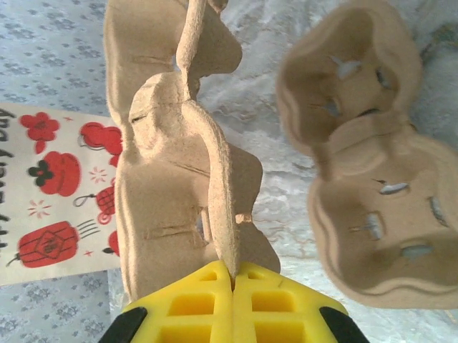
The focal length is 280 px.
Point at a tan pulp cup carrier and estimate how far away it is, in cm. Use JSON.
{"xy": [382, 203], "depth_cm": 21.7}
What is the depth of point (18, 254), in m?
0.299
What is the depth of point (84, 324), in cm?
75.0
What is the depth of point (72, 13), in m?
0.557
